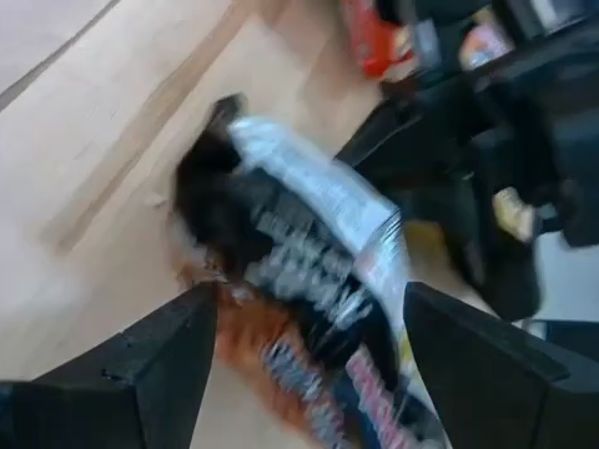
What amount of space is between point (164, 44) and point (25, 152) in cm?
7.5

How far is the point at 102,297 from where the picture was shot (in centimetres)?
13.6

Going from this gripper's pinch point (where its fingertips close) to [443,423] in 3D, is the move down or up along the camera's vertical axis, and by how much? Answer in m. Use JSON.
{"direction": "down", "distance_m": 0.023}

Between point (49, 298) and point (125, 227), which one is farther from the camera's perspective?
point (125, 227)

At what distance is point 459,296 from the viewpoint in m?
0.288

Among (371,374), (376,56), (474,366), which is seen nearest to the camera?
(474,366)

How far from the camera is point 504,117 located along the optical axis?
158mm

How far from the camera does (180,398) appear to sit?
76 mm

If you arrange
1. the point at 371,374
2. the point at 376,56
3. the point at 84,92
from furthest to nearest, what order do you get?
1. the point at 376,56
2. the point at 84,92
3. the point at 371,374

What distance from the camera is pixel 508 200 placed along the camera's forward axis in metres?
0.179

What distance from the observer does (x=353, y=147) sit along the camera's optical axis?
0.186 m

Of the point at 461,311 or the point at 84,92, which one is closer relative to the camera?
the point at 461,311

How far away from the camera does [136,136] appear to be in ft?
0.504

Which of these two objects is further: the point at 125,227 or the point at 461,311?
the point at 125,227

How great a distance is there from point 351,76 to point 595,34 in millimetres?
125

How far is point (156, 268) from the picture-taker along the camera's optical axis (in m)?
0.150

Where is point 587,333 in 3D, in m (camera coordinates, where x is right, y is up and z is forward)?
(1.477, -0.564, 2.151)

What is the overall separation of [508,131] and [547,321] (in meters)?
2.646

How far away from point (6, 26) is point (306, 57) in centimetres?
14.3

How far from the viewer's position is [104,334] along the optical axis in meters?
0.134

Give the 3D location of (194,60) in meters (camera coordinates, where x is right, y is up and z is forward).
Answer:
(-0.047, 0.073, 0.177)

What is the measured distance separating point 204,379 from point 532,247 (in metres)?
0.165

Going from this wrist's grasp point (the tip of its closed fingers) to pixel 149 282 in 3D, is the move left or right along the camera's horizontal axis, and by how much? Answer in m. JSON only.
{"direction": "left", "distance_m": 0.060}

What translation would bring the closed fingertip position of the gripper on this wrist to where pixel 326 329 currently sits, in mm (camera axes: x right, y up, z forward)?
(4, -11, 10)

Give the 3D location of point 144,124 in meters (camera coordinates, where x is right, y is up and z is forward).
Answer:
(-0.062, 0.040, 0.157)

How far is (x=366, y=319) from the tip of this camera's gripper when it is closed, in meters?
0.021

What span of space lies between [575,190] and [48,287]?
17.3 cm
